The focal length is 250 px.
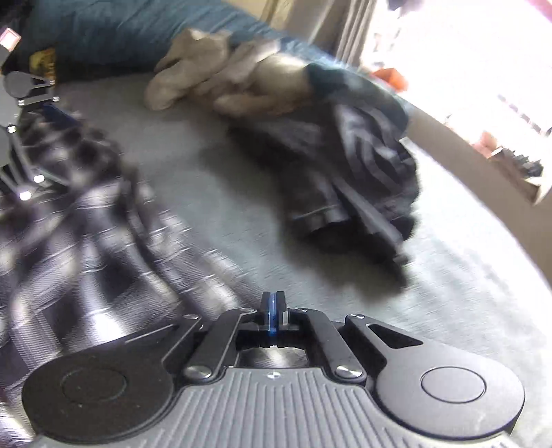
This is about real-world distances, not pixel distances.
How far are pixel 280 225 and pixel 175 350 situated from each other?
199 mm

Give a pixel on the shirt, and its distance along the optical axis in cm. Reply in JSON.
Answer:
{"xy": [79, 248], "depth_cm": 16.7}

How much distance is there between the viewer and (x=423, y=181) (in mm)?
530

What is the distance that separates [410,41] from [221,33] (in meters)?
1.823

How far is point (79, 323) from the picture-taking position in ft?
0.427

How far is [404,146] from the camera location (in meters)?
0.380

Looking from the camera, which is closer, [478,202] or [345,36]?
[478,202]

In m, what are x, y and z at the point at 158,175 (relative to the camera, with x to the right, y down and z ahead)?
(-0.128, -0.067, 0.258)

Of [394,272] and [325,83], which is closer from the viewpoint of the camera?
[394,272]

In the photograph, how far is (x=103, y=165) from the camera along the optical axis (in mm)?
241

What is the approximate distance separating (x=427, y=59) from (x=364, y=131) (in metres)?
1.929

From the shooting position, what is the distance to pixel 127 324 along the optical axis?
14.6cm

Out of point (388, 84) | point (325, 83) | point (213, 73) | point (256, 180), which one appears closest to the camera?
point (256, 180)

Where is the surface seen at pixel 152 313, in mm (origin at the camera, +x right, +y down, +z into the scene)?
(-85, 54, 158)

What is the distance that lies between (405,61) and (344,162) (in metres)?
1.975

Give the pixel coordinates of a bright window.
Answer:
(482, 52)

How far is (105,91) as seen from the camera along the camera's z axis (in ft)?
1.393

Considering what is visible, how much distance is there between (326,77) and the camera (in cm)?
36.5

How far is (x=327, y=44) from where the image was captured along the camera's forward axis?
1259mm
